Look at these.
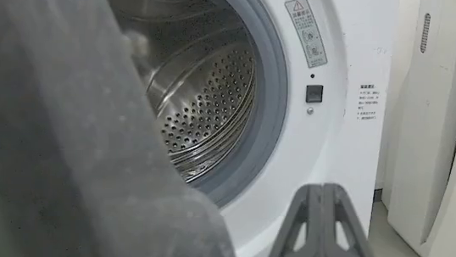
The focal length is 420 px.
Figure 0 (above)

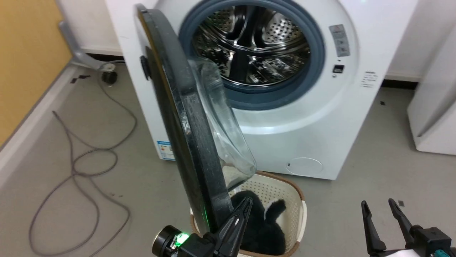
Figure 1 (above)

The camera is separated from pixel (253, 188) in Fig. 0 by 0.544 m.
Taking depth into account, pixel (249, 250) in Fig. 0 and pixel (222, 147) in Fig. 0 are 0.145 m apart.
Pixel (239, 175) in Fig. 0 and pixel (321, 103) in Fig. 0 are 0.138 m apart.
